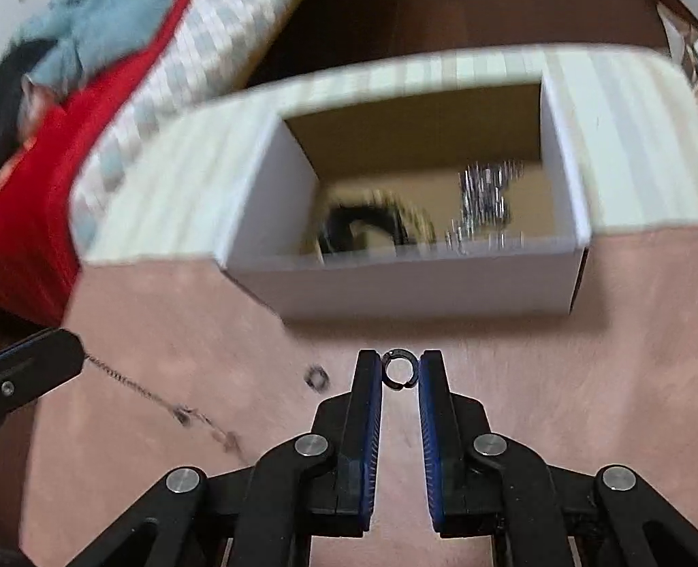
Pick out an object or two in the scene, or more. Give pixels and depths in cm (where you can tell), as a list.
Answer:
- pink mat (639, 372): 17.5 cm
- chain (147, 393)
- small dark ring (400, 369)
- white cardboard box (416, 280): 19.4 cm

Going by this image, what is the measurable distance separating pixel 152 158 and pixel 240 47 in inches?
10.85

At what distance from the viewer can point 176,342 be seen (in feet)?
0.971

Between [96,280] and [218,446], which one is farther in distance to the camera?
[96,280]

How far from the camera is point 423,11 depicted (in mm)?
1241

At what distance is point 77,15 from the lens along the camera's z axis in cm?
74.8

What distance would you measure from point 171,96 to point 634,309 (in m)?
0.583

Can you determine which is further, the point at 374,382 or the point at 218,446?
the point at 218,446

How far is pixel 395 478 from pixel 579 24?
1.354 meters

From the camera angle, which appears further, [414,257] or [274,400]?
[274,400]

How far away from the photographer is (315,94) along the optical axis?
1.260ft

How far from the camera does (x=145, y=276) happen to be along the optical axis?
345 mm

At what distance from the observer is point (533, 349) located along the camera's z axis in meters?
0.204

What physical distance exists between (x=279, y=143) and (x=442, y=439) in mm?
230

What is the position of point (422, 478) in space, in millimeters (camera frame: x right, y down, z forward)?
(35, 99, 195)

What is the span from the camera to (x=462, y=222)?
9.98 inches

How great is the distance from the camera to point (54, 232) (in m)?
0.425

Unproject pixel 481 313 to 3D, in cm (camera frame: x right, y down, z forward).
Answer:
(7.1, 1.7, 21.9)
